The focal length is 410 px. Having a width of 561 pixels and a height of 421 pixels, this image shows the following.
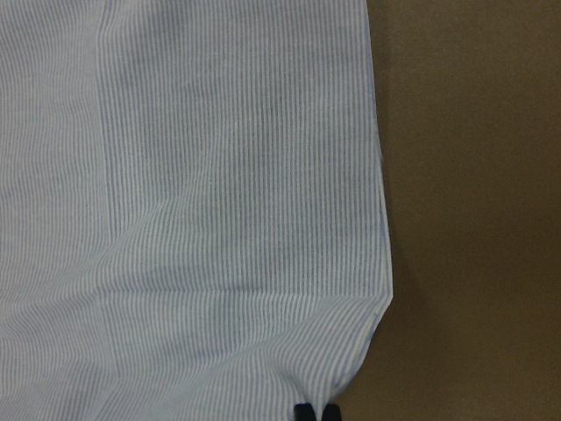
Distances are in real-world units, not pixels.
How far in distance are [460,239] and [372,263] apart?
45mm

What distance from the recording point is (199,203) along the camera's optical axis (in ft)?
0.725

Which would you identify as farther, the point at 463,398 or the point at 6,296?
the point at 6,296

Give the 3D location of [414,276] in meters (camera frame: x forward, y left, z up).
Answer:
(0.206, -0.067, -0.034)

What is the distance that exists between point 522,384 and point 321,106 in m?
0.171

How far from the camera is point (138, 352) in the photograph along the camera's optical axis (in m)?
0.228

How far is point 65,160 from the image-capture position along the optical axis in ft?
0.783

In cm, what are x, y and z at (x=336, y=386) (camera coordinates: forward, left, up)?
(15.8, -2.1, -6.9)

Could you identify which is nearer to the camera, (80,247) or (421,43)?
(421,43)

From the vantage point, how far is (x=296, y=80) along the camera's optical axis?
21.5cm

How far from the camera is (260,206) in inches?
8.61

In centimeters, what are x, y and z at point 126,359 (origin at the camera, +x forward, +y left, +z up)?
(23.0, 8.8, -8.5)

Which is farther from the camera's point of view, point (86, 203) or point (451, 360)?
point (86, 203)

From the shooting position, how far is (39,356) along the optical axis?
242mm

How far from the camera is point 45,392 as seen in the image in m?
0.241

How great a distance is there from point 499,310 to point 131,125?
21.8cm

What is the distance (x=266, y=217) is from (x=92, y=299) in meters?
0.111

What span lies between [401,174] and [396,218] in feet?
0.074

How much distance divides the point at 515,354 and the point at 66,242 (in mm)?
250

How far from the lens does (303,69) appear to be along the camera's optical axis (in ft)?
0.702

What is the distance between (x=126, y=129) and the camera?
0.231 metres
